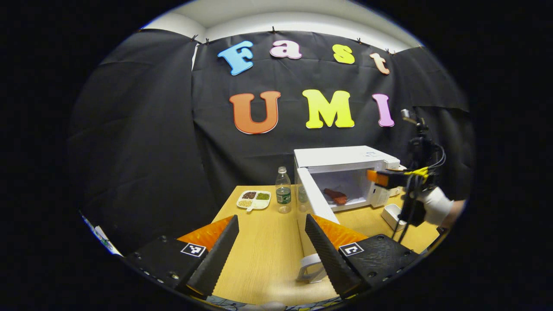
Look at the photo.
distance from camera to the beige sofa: not visible
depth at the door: 23.7 cm
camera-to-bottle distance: 49.9 cm
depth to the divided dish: 61.0 cm
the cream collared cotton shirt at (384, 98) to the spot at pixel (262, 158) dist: cream collared cotton shirt not found
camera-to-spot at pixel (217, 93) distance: 71.3 cm
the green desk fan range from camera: not in this picture
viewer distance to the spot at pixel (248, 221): 48.4 cm
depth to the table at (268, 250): 33.4 cm
